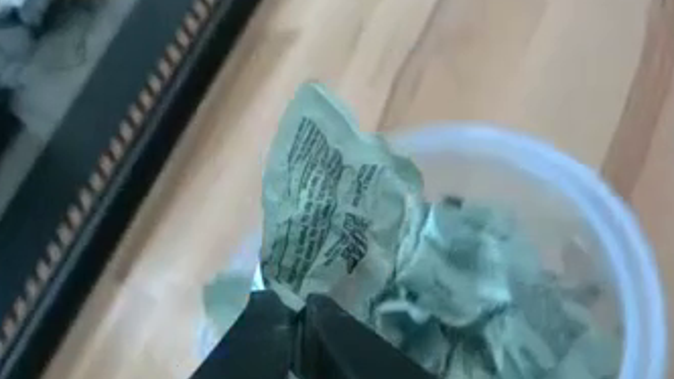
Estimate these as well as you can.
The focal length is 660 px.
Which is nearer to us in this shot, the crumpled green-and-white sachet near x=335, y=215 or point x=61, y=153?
The crumpled green-and-white sachet near x=335, y=215.
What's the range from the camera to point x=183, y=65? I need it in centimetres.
39 cm.
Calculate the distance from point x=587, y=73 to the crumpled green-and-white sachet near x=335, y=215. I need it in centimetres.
18 cm.
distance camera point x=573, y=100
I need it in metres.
0.26 m.
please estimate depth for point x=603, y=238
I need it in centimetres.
14 cm.
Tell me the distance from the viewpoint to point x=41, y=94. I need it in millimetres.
2592 mm.
